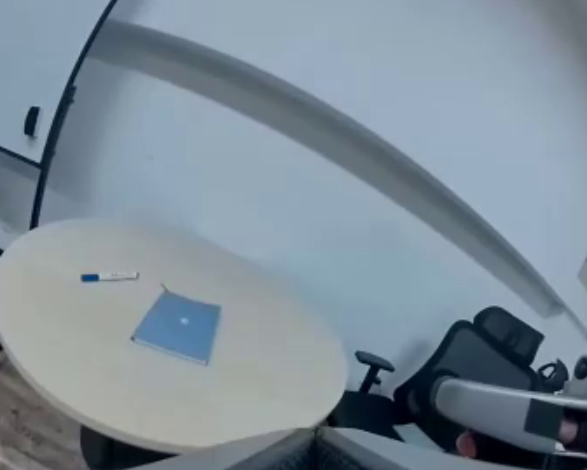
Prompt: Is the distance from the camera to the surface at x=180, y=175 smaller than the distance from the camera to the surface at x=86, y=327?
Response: no

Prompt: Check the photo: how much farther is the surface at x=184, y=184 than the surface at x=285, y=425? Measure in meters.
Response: 0.89 meters

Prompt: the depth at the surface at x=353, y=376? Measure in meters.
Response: 1.43 meters

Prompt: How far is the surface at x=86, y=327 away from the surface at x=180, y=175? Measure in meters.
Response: 0.98 meters

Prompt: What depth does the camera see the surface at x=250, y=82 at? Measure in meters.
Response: 1.24 meters

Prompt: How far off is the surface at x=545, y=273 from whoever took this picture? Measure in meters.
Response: 1.35 meters

